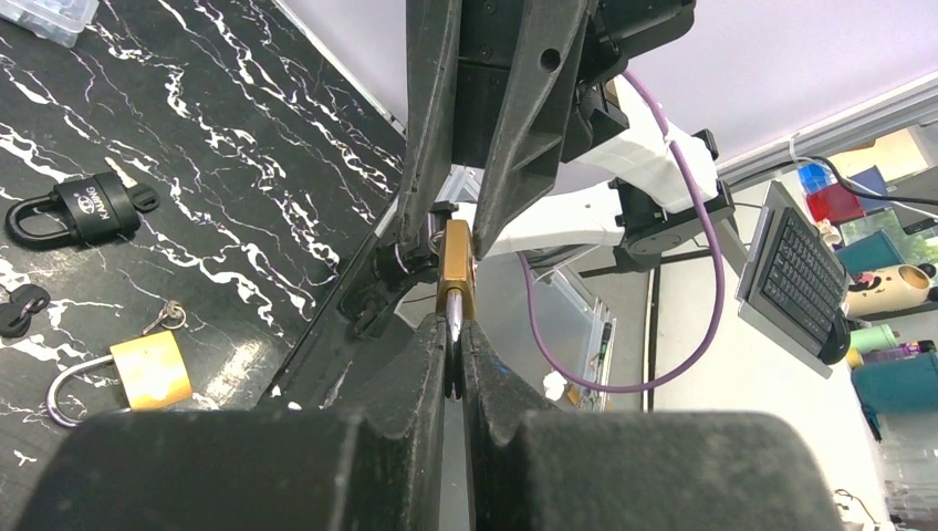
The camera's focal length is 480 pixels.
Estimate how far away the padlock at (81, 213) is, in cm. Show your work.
Physical span ≈ 5.6 cm
Opposite edges: (75, 181), (88, 242)
Apparent span = √((88 - 75)² + (242 - 181)²) = 62 px
Distance = focal length × physical span / apparent span = 480 × 5.6 / 62 = 43.4 cm
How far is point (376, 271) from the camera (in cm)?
64.0
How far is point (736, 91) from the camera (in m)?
0.631
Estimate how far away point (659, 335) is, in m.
2.861
